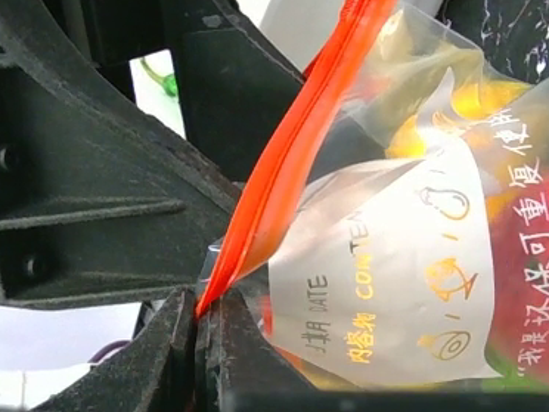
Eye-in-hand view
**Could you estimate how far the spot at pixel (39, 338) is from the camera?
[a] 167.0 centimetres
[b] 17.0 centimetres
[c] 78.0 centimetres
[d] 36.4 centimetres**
[c]

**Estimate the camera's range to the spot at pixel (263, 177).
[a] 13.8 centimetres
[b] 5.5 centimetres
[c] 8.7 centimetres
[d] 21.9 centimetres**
[a]

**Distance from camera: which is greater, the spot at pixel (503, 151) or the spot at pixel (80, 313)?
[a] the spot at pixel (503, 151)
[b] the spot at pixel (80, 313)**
[b]

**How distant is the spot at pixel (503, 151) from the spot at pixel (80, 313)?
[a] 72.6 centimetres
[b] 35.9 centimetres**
[a]

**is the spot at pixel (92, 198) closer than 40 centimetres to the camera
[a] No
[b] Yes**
[b]

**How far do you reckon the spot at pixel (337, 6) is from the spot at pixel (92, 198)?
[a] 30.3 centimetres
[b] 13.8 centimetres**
[a]

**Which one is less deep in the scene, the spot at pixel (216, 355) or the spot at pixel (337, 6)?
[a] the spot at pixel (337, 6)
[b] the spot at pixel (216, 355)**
[b]

